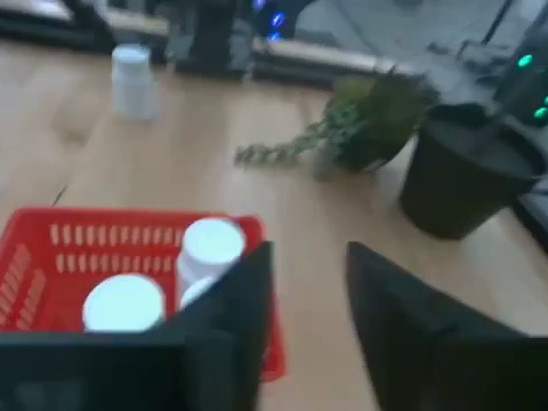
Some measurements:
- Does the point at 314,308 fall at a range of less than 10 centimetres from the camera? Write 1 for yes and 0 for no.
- 0
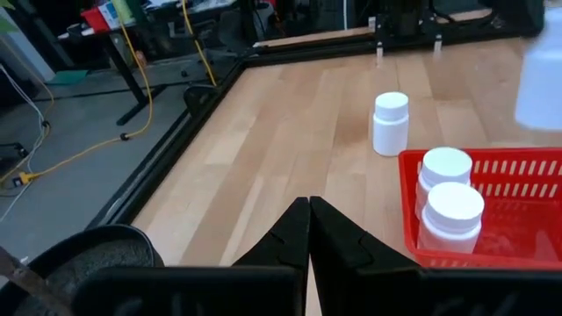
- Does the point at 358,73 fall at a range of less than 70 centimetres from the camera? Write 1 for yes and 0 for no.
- 1
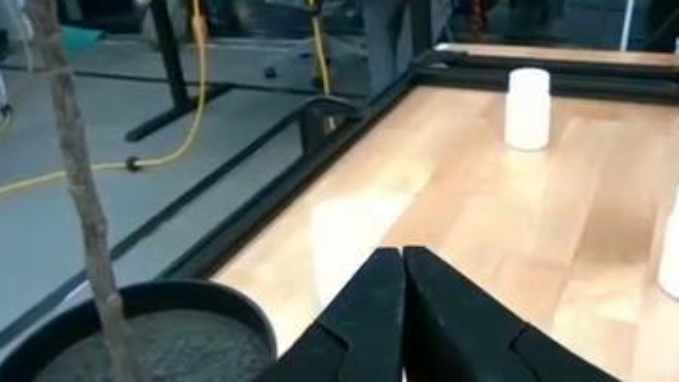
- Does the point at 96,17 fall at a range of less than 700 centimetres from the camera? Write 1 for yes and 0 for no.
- 1
